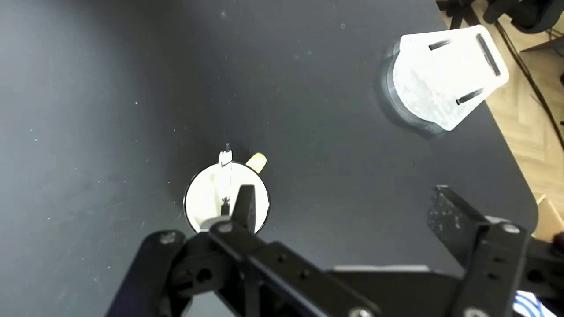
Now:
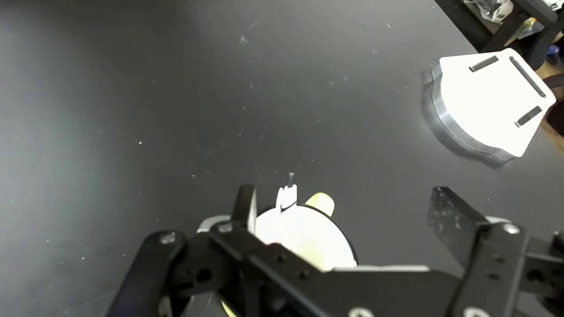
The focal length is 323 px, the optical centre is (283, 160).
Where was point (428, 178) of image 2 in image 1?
[363, 142]
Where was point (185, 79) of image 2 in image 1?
[171, 51]
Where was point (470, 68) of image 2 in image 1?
[430, 46]
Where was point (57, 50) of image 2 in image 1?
[72, 24]
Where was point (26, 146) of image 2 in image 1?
[56, 102]
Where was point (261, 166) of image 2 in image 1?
[226, 125]
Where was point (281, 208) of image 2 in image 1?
[221, 164]
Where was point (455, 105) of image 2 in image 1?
[403, 82]
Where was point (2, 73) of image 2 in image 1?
[34, 44]
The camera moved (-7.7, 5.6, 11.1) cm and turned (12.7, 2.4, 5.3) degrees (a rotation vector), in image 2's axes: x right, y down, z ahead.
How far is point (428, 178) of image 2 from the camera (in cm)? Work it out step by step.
Same point in image 1: (363, 142)
Lens distortion: small
With the camera's turn undone = (363, 142) rotated by (-12.7, -2.4, -5.3) degrees = (351, 207)
Parallax in x = 351 - 428 = -77 px
Pixels from centre = 351 - 283 = 68 px
Depth = (focal length * move right - pixels from centre * move ahead) / parallax = (323 * (-7.7) - 68 * 11.1) / (-77) = (-2487.1 - 754.8) / (-77) = -3241.9 / (-77) = 42.1 cm
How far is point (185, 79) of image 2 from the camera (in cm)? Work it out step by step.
Same point in image 1: (171, 51)
Lens distortion: small
With the camera's turn undone = (171, 51) rotated by (-12.7, -2.4, -5.3) degrees = (155, 136)
Parallax in y = 136 - 79 = 57 px
Pixels from centre = 136 - 160 = -24 px
Depth = (focal length * move down - pixels from centre * move ahead) / parallax = (323 * 5.6 - (-24) * 11.1) / 57 = (1808.8 - (-266.4)) / 57 = 2075.2 / 57 = 36.4 cm
